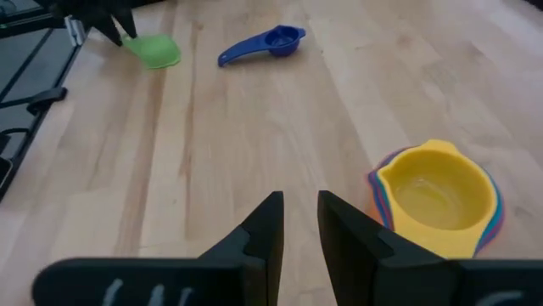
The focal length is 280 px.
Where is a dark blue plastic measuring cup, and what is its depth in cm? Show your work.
Location: (277, 41)
Endpoints: (228, 49), (301, 37)
Apparent span = √((301 - 228)² + (49 - 37)²) = 74 px
Actual span ≈ 10.8 cm
Distance = focal length · actual span / apparent span = 280 · 10.8 / 74 = 40.9 cm
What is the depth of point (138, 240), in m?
0.259
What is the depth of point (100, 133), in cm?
36.0
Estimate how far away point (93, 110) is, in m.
0.392
